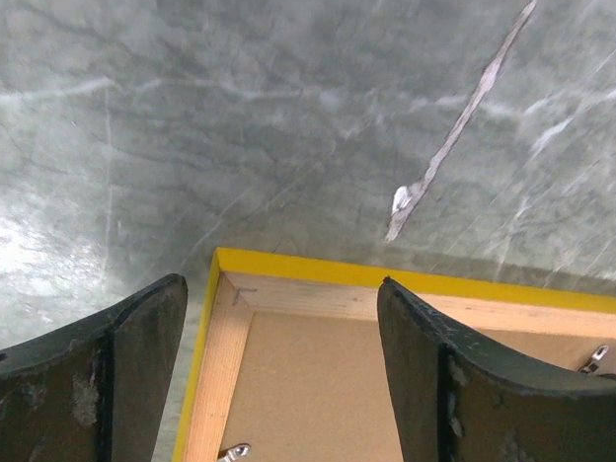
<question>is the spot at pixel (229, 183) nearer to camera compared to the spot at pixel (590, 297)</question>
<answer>yep</answer>
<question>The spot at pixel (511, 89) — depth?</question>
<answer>169 millimeters</answer>
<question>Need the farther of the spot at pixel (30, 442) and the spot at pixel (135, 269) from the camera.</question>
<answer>the spot at pixel (135, 269)</answer>
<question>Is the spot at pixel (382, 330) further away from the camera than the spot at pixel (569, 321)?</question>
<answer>nope</answer>
